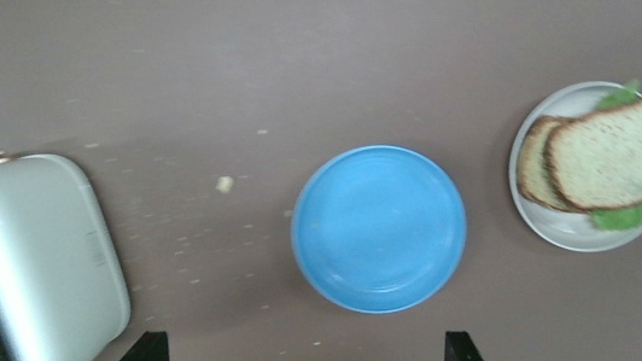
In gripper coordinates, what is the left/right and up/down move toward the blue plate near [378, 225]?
Shift 57 millimeters right and 44 millimeters down.

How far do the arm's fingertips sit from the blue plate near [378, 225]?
395 millimeters, roughly.

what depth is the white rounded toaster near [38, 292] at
401 millimeters or so.

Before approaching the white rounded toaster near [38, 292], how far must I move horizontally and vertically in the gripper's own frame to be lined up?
Move 250 millimeters left and 69 millimeters down.

